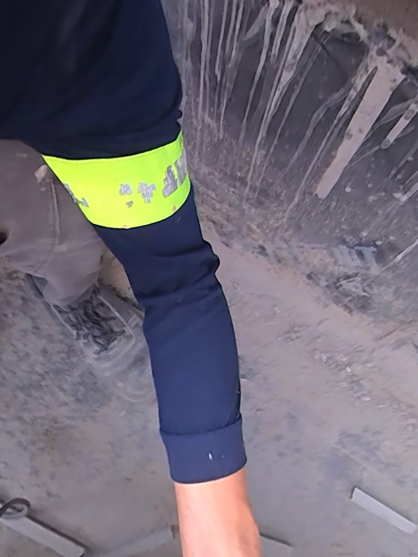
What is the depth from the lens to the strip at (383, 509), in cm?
57.7
